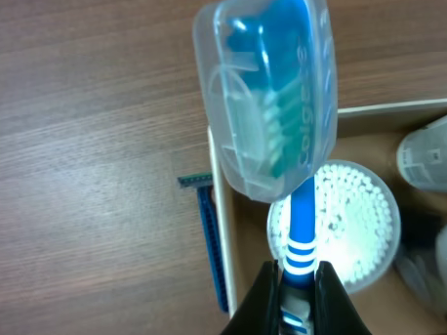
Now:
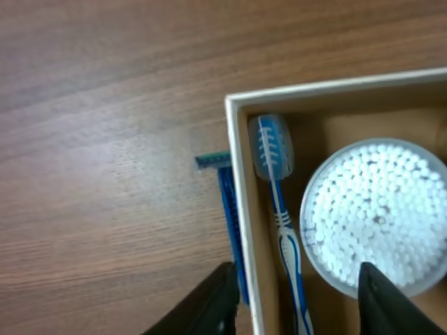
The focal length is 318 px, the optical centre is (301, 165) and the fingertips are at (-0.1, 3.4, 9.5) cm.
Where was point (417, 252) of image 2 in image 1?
[364, 252]
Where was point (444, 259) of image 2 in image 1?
[386, 257]
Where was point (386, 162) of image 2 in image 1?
[338, 179]
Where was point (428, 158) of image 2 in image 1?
[371, 176]
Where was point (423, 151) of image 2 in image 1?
[366, 170]
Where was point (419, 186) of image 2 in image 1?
[364, 198]
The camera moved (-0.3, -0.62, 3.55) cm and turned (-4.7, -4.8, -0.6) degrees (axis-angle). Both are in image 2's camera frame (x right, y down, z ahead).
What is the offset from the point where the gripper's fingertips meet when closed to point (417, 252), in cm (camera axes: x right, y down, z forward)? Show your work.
Same point in image 1: (364, 252)
Lens distortion: small
With the camera's turn undone = (364, 252) rotated by (4.7, 4.8, 0.6) degrees = (390, 227)
Parallax in x = 390 - 417 = -27 px
Pixels from centre = 390 - 301 = 89 px
Depth = (focal length · move right - pixels from centre · move ahead) / parallax = (318 · (-0.3) - 89 · 3.55) / (-27) = (-95.4 - 315.95) / (-27) = -411.35 / (-27) = 15.2 cm
Right of the camera = (x - centre x) · depth / focal length = (417 - 301) · 15.2 / 318 = 5.5 cm
Down from the camera = (y - centre y) · depth / focal length = (252 - 165) · 15.2 / 318 = 4.2 cm
Offset = (right, down, depth) - fingertips = (5.5, 4.2, 15.2) - (-0.1, 3.4, 9.5) = (5.6, 0.8, 5.7) cm
Is that point where the fingertips would close? no
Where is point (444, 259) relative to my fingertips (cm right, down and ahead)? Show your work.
Same point in image 1: (386, 257)
Lens distortion: small
With the camera's turn undone = (386, 257) rotated by (4.7, 4.8, 0.6) degrees = (412, 232)
Parallax in x = 412 - 444 = -32 px
Pixels from centre = 412 - 301 = 111 px
Depth = (focal length · move right - pixels from centre · move ahead) / parallax = (318 · (-0.3) - 111 · 3.55) / (-32) = (-95.4 - 394.05) / (-32) = -489.45 / (-32) = 15.3 cm
Right of the camera = (x - centre x) · depth / focal length = (444 - 301) · 15.3 / 318 = 6.9 cm
Down from the camera = (y - centre y) · depth / focal length = (259 - 165) · 15.3 / 318 = 4.5 cm
Offset = (right, down, depth) - fingertips = (6.9, 4.5, 15.3) - (-0.1, 3.4, 9.5) = (7.0, 1.1, 5.8) cm
Is that point where the fingertips would close? no
